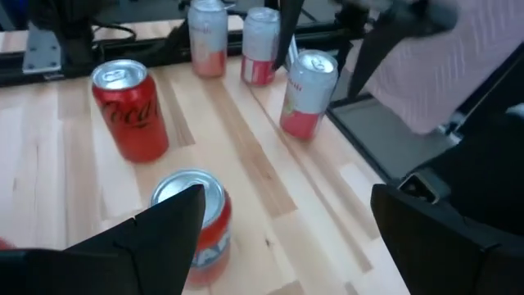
[INFO] the red can at <211, 253> z-depth: 0.217 m
[INFO] sensor-to-red canned beverage at <124, 88> distance: 0.281 m
[INFO] the red can at <211, 253> distance from the red canned beverage at <124, 88>: 0.194 m
[INFO] width of the red canned beverage at <124, 88> in scene: 0.063 m
[INFO] the red canned beverage at <124, 88> major axis length: 0.132 m
